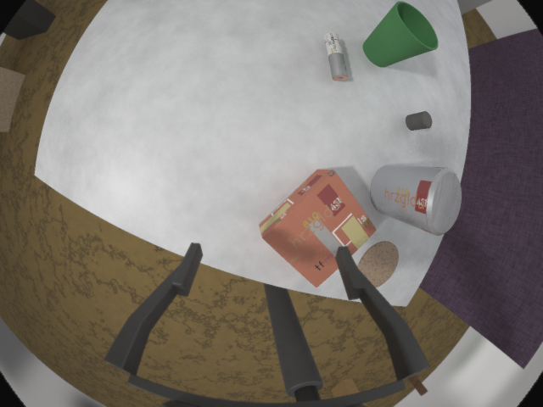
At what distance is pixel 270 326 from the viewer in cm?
103.9

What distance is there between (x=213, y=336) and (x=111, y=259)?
30.04 inches

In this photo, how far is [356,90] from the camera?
0.224 metres

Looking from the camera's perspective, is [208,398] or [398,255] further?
[398,255]

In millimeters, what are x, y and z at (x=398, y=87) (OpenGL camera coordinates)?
(200, 183, -231)

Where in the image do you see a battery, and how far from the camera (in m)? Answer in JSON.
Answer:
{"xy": [335, 57], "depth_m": 0.194}

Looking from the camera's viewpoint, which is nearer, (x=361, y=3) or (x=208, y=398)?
(x=208, y=398)

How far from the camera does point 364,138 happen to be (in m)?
0.238

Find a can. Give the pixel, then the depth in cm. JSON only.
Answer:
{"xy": [417, 196], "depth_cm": 16.2}

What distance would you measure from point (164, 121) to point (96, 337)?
1945 millimetres

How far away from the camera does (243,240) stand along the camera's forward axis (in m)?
0.241

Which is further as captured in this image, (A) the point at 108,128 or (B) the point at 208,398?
(A) the point at 108,128

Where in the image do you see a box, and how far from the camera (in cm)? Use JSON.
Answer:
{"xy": [316, 225], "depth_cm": 19.6}

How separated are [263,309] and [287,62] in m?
1.119

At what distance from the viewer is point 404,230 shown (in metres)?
0.276

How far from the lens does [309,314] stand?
1.059 meters

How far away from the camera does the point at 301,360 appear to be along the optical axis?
1.201 feet

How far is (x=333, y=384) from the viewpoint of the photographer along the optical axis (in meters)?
1.328

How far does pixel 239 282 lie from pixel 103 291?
926 millimetres

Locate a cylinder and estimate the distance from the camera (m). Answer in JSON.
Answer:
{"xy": [418, 120], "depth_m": 0.213}

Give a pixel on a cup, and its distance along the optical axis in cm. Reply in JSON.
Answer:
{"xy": [399, 38], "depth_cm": 14.1}

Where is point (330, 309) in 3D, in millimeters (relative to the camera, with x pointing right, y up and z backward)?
(367, -663, -1077)

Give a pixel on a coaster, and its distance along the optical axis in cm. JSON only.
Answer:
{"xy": [379, 262], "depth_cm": 27.5}
